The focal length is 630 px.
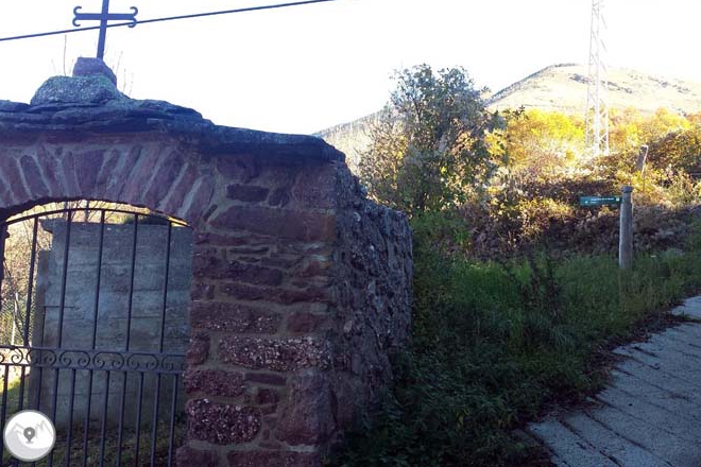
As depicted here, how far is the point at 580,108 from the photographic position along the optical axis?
38.8 meters

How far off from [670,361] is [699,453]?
1.95 m

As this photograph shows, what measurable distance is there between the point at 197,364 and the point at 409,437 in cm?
133

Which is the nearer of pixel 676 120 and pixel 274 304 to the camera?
pixel 274 304

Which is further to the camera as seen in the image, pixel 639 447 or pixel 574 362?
pixel 574 362

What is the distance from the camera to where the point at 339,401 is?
360 centimetres

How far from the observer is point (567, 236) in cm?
1222

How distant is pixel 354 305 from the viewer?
3.91 meters

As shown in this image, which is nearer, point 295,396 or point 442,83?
point 295,396

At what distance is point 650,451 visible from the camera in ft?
13.2

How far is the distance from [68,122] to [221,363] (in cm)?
158

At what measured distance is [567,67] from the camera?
189ft

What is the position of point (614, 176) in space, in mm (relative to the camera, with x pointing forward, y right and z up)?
(13107, 5477, 1179)

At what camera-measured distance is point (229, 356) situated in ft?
11.3

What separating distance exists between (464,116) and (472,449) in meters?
6.03

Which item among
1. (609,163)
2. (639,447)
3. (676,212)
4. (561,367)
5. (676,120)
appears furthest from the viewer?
(676,120)

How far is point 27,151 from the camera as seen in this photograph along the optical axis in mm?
3634

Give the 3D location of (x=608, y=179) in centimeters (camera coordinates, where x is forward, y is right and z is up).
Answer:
(1310, 534, 111)

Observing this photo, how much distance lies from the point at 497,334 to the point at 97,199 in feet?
12.3

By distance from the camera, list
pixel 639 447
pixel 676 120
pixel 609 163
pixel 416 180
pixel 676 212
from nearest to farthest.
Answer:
1. pixel 639 447
2. pixel 416 180
3. pixel 676 212
4. pixel 609 163
5. pixel 676 120

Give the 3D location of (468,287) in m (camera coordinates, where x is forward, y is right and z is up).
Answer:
(7.16, 1.34, -0.61)

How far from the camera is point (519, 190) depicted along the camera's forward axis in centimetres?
1301

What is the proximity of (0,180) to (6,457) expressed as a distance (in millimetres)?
2415
